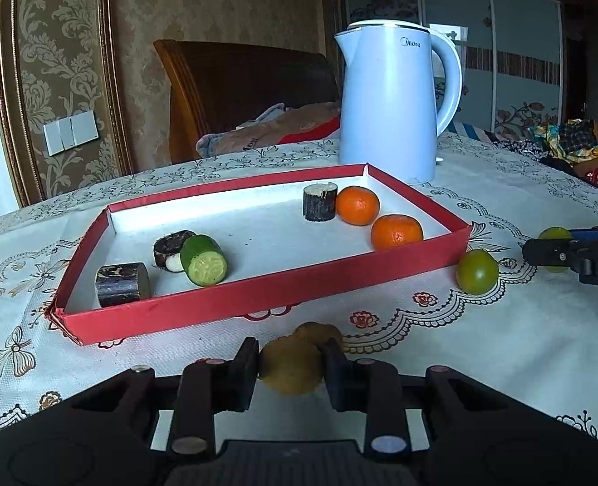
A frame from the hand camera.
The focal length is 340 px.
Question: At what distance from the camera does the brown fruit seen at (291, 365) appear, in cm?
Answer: Looks like 13.3 cm.

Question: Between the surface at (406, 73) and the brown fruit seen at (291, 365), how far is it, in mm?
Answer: Estimated: 406 mm.

